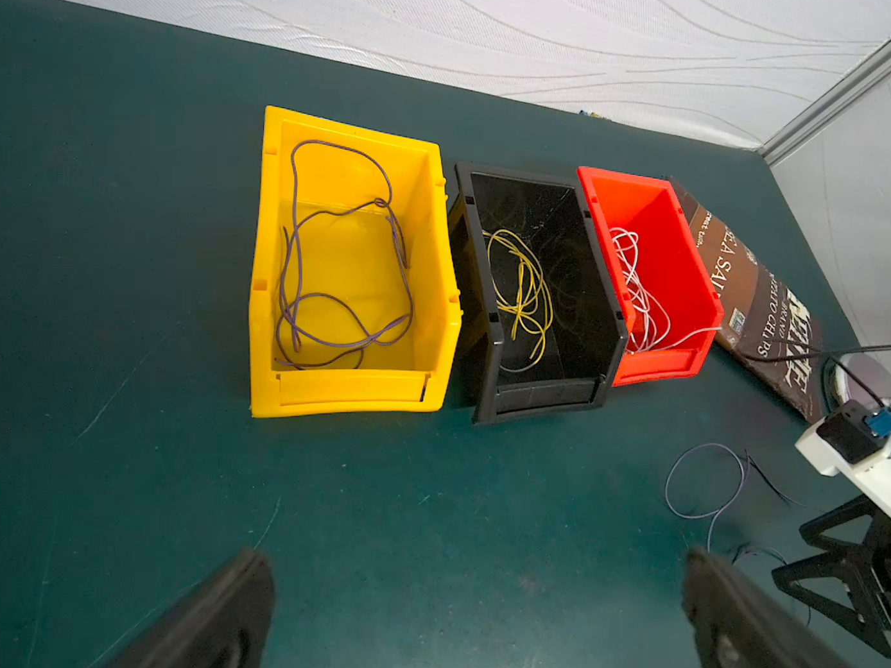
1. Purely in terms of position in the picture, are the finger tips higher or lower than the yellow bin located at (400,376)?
lower
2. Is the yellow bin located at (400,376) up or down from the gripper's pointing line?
down
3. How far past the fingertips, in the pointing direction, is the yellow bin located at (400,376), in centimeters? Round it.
18 centimeters
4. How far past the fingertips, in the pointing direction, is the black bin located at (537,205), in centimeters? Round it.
33 centimeters
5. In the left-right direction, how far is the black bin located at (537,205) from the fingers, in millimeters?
55 millimeters right
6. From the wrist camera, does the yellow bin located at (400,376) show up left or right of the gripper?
left
